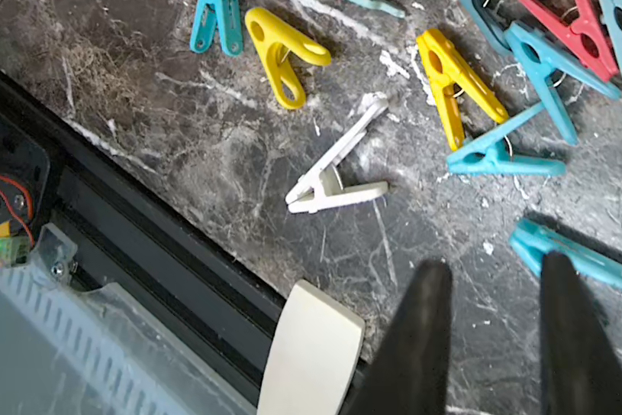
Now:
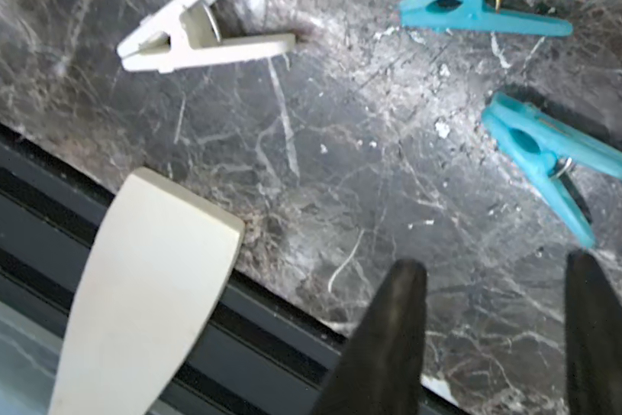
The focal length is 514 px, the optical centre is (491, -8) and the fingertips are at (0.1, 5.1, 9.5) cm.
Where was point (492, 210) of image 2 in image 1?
[530, 312]
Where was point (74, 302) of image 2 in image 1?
[263, 380]
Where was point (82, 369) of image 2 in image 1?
out of view
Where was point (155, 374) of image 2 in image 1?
out of view
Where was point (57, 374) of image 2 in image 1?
out of view
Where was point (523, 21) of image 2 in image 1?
[529, 165]
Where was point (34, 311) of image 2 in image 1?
[241, 386]
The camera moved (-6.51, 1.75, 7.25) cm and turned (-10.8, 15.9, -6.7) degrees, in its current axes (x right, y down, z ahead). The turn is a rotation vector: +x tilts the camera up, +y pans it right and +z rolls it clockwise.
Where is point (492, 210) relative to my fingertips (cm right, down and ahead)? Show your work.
In image 1: (530, 312)
Lens distortion: small
Without the rotation = (530, 312) rotated by (10.8, -15.9, 6.7) degrees = (359, 191)
Parallax in x = 359 - 492 = -133 px
Pixels from centre = 359 - 491 = -132 px
Depth = (focal length * move right - pixels from centre * move ahead) / parallax = (514 * (-6.51) - (-132) * 7.25) / (-133) = (-3346.14 - (-957)) / (-133) = -2389.14 / (-133) = 18.0 cm
Right of the camera ≈ 0.0 cm
Down from the camera ≈ 7.1 cm
From the fingertips = (right, down, depth) - fingertips = (0.0, 7.1, 18.0) - (0.1, 5.1, 9.5) = (-0.1, 2.0, 8.5) cm
Between the fingers? no
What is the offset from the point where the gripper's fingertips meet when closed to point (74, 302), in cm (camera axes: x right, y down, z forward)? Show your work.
In image 1: (263, 380)
Lens distortion: small, but non-square pixels can throw off triangulation
Estimated depth ≈ 19.3 cm
Right of the camera ≈ -15.7 cm
Down from the camera ≈ 10.9 cm
From the fingertips = (right, down, depth) - fingertips = (-15.7, 10.9, 19.3) - (0.1, 5.1, 9.5) = (-15.8, 5.8, 9.8) cm
Between the fingers? no
